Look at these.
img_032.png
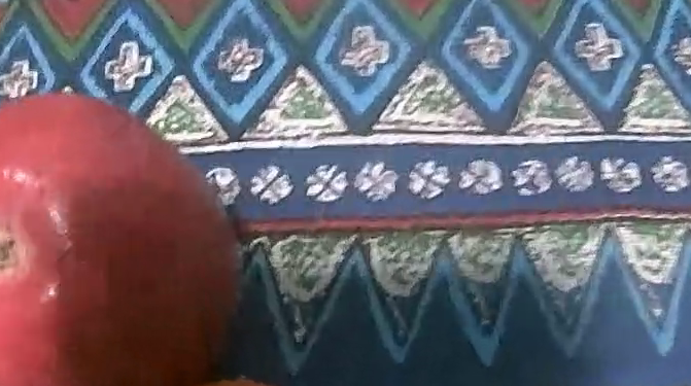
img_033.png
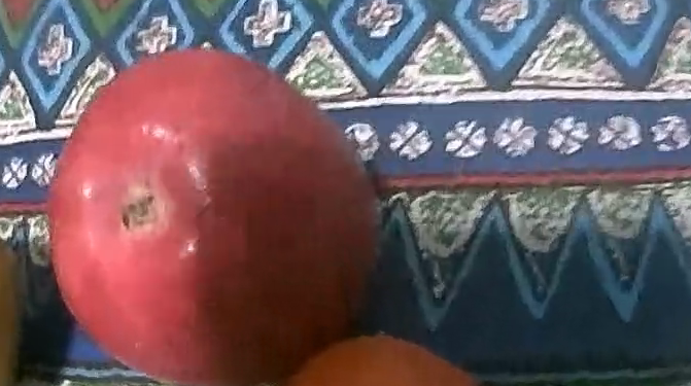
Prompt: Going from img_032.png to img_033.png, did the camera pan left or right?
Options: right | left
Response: left

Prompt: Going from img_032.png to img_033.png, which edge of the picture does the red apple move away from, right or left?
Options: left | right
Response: left

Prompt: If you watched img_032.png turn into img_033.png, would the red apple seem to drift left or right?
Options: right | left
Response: right

